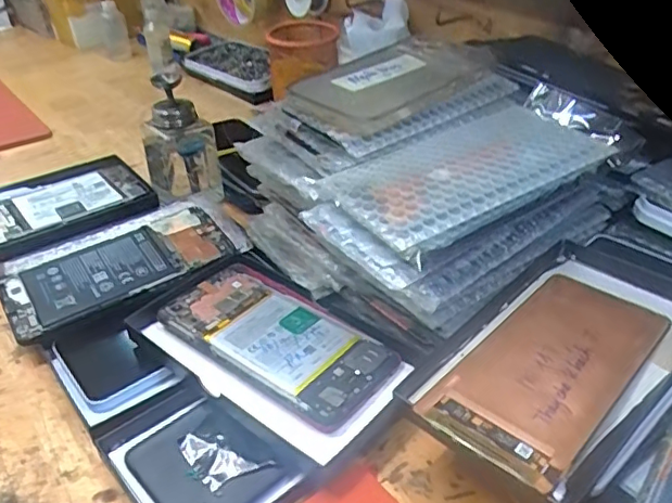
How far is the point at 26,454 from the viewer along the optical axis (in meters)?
0.35

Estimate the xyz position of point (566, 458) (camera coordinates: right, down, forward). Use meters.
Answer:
(0.103, 0.093, 0.271)

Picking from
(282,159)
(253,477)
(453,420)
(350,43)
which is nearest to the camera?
(453,420)

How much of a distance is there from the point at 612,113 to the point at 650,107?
0.104ft

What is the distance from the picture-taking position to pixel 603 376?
0.31 meters

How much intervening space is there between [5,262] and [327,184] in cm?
27.8

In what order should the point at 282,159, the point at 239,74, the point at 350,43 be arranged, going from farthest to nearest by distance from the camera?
the point at 239,74
the point at 350,43
the point at 282,159

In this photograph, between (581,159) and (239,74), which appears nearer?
(581,159)

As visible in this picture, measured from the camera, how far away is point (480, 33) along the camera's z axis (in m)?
0.56

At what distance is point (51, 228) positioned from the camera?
50.9 cm

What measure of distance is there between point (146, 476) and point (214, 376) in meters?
0.07

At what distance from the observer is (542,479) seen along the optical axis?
262 millimetres

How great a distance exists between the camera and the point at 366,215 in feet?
1.10

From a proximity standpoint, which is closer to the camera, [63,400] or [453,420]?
[453,420]

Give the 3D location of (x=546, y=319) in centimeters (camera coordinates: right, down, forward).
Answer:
(12.1, 3.9, 34.8)

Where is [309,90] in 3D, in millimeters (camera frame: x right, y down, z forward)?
(-18, -108, 406)

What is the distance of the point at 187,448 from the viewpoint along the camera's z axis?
344 mm

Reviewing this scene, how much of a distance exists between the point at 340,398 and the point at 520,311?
11.7cm

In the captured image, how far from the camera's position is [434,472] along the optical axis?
0.35 meters

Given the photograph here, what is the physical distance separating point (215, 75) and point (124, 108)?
11.9cm

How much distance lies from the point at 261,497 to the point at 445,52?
0.33m

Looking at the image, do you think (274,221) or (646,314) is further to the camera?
(274,221)

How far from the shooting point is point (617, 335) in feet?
1.11
